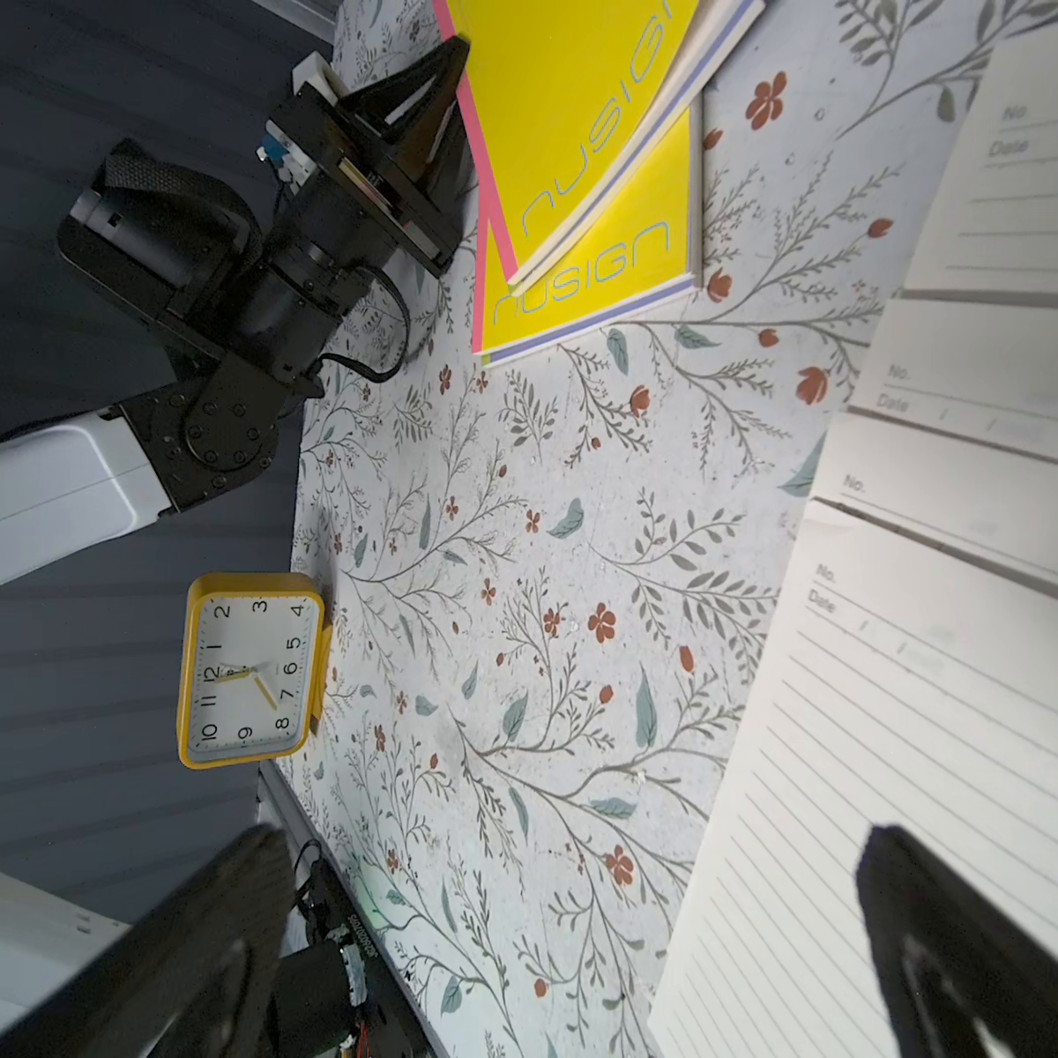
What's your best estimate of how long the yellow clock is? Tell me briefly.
Around 155 mm long.

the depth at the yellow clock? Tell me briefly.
Estimated at 495 mm.

